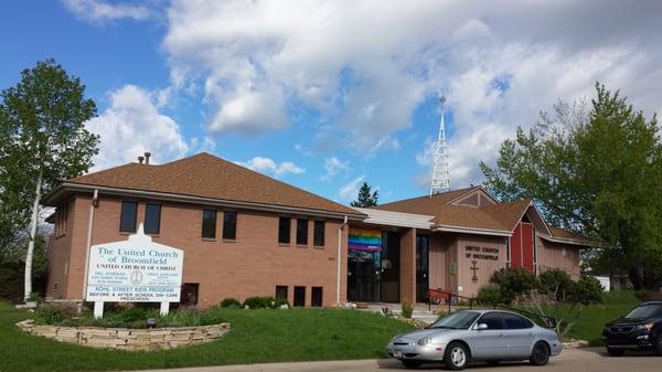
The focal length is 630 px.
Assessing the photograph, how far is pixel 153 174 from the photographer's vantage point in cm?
2534

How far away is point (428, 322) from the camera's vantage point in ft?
77.1

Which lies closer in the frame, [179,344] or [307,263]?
[179,344]

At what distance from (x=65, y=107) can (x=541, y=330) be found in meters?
24.5

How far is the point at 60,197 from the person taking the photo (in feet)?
83.7

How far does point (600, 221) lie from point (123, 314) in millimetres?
31510

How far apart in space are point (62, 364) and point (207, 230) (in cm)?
1257

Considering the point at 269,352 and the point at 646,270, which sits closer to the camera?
the point at 269,352

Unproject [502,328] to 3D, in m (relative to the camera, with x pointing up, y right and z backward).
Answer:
(-3.53, 4.26, -15.66)

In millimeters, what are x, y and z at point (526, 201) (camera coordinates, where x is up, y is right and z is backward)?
(-872, 11055, -35625)

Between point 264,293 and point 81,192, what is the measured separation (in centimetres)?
824

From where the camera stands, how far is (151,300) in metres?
18.3

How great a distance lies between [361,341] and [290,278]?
9459 mm

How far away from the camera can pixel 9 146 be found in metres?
29.9

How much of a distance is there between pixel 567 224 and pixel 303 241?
25684 mm

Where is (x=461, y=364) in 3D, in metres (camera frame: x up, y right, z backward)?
(-4.14, 3.03, -14.62)

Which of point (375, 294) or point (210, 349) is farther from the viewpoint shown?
point (375, 294)

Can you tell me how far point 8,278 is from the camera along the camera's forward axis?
29438 mm

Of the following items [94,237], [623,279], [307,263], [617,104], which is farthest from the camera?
[623,279]

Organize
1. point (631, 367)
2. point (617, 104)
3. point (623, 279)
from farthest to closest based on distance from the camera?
point (623, 279) > point (617, 104) > point (631, 367)

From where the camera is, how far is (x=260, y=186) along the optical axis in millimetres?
27938

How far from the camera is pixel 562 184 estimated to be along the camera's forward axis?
44.4m

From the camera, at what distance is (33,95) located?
30109mm
